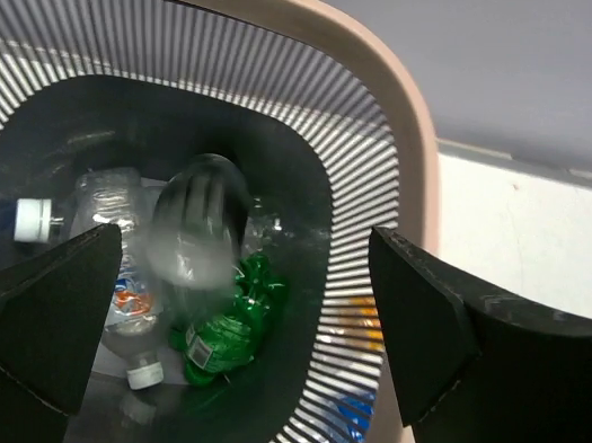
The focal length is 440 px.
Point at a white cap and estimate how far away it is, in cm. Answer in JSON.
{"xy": [146, 377], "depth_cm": 36.4}
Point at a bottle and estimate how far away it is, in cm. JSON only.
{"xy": [107, 196], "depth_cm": 36.4}
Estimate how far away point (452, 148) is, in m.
0.579
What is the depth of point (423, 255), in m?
0.112
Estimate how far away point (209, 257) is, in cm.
32.1
